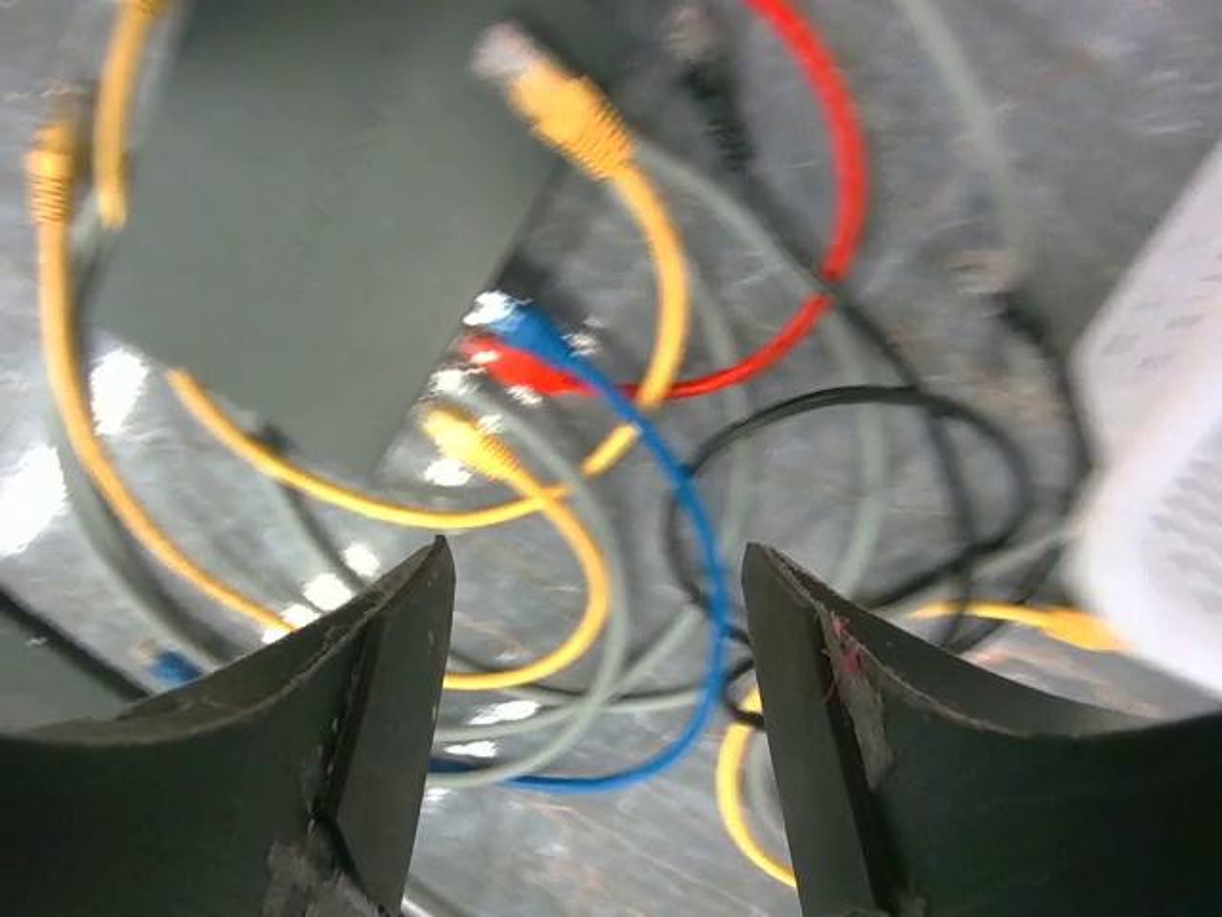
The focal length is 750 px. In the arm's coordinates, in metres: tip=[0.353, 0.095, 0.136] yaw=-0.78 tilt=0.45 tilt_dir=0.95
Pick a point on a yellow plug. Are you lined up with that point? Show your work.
Yellow plug: at (566, 109)
Where the gripper would land: (624, 393)
Offset right in the image: about -0.013 m
Offset up in the image: about 0.084 m
Image right, in the arm's axes = (cos(yaw), sin(yaw)) = (cos(-0.78), sin(-0.78)) = (0.711, -0.703)
Image up, in the arm's axes = (-sin(yaw), cos(yaw)) = (0.703, 0.711)
Move = offset right * image right + offset up * image up = -0.013 * (0.711, -0.703) + 0.084 * (0.703, 0.711) = (0.050, 0.069) m
Goal = tip + move = (0.353, 0.095) + (0.050, 0.069) = (0.403, 0.164) m
Length of the move = sqrt(0.050^2 + 0.069^2) = 0.085 m
Lined up (within 0.02 m)? 0.085 >= 0.02, so no
